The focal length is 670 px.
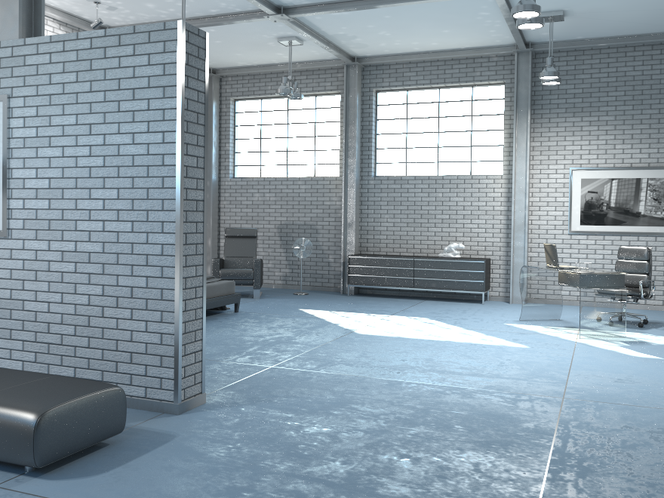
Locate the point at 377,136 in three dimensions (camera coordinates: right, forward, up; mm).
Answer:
(791, 11551, 1955)

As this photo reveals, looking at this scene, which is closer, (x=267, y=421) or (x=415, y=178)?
(x=267, y=421)

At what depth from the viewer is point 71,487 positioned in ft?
10.2

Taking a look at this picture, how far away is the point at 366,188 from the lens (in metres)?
11.5

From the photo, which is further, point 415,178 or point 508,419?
point 415,178

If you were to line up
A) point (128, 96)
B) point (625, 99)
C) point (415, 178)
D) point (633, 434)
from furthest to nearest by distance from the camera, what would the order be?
point (415, 178) > point (625, 99) > point (128, 96) > point (633, 434)

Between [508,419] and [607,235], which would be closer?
[508,419]

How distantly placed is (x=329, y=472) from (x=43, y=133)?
120 inches

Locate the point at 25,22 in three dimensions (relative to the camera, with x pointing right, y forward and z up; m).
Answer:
(-2.25, 4.89, 1.67)

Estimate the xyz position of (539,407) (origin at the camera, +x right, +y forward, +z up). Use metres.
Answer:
(1.42, 4.60, -1.08)

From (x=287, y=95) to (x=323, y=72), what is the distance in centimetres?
182

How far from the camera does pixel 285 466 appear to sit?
3.43 m

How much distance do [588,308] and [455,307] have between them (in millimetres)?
2697

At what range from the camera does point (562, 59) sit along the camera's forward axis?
33.4ft

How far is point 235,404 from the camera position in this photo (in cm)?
454

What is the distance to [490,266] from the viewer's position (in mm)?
10715

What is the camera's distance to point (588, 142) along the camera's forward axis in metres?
10.1

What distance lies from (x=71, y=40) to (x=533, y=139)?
7667mm

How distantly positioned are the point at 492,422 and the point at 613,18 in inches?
268

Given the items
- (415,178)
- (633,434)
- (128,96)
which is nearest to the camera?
(633,434)

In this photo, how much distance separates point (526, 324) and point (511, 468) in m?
5.12

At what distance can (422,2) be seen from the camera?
796 cm

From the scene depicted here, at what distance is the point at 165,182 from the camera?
4.27 m
